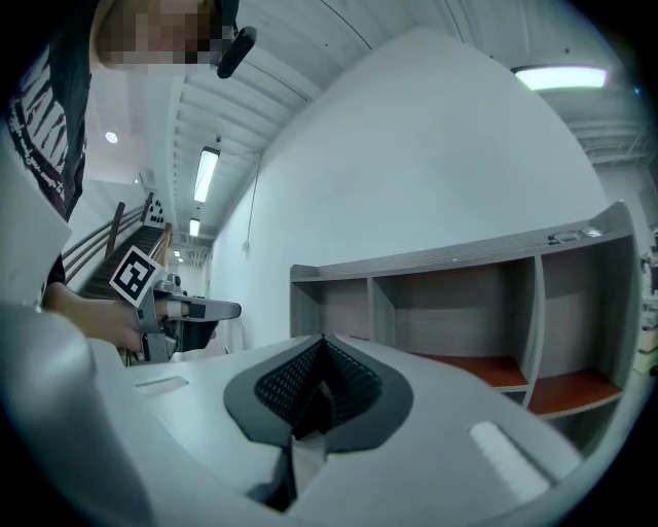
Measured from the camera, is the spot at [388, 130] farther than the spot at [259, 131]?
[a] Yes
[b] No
b
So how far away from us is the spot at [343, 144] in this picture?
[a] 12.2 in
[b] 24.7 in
b
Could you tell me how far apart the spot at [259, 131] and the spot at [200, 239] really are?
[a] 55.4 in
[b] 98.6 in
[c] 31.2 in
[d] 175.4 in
d
